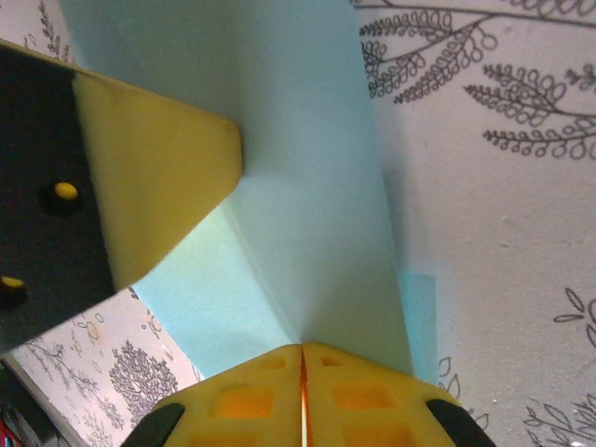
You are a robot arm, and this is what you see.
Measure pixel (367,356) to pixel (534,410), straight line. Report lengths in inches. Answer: 1.3 inches
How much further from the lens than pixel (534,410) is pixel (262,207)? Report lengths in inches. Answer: 0.9 inches
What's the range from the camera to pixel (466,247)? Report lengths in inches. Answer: 2.6 inches
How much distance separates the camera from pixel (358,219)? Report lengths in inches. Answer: 3.0 inches
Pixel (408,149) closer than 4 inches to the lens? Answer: yes
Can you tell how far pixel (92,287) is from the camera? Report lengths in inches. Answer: 2.4 inches
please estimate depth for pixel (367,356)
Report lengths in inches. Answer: 3.3 inches
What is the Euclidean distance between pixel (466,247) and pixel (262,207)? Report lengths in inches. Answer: 1.8 inches
